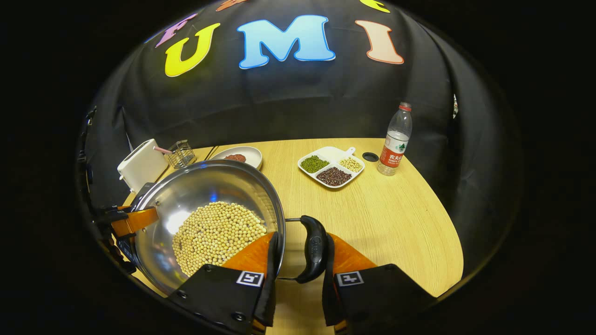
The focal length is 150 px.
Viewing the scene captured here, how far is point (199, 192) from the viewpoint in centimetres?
22.8

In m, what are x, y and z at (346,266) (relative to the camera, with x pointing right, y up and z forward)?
(0.030, -0.070, 0.074)

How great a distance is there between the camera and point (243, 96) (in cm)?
48.5

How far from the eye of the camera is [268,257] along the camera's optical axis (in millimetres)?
90

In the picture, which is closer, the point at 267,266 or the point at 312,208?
the point at 267,266

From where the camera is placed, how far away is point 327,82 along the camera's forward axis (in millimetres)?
449

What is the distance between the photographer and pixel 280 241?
118 mm

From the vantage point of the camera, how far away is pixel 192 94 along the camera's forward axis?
446mm

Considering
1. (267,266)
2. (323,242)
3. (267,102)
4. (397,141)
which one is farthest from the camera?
(267,102)

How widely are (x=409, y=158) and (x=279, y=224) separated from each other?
734 millimetres

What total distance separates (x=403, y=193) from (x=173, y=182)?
509 millimetres

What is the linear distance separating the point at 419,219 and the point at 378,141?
0.410 meters

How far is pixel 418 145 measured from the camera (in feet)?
1.758

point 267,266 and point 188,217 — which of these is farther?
point 188,217

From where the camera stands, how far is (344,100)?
0.490 meters

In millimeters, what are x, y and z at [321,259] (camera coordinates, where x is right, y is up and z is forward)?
(16, -71, 87)

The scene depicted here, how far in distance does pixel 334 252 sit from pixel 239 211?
0.170m

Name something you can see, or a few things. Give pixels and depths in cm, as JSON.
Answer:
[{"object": "counter", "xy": [381, 218], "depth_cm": 26.4}]
